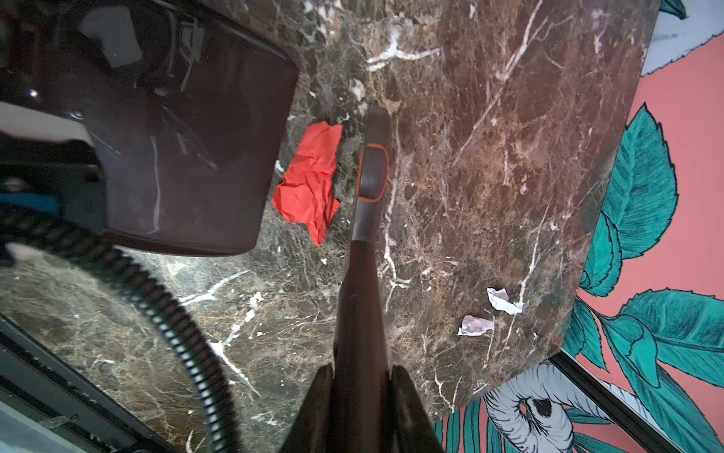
Estimate depth: the spot at [523, 134]. [cm] A rough figure will do. about 30cm
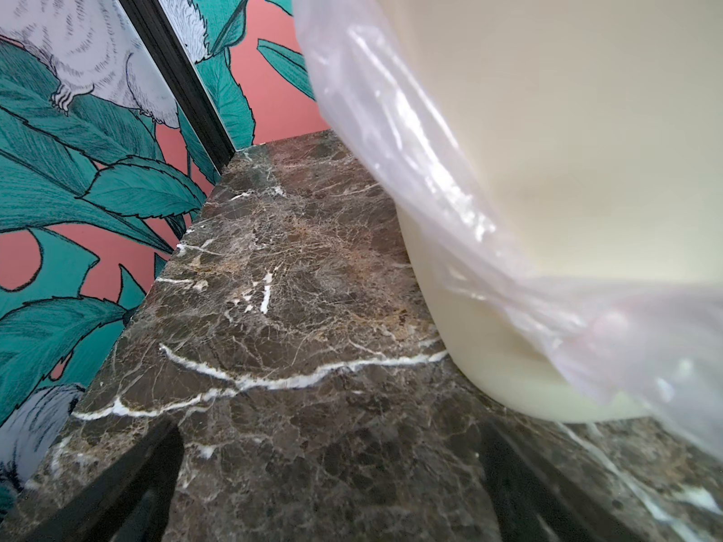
Estimate depth: the spot at [309, 280]. [cm] A rough figure will do. about 24cm
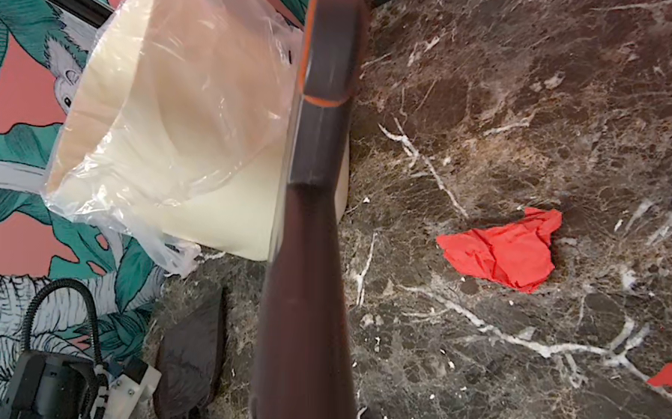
Estimate depth: the spot at [360, 257]. [cm] A rough figure will do. about 53cm
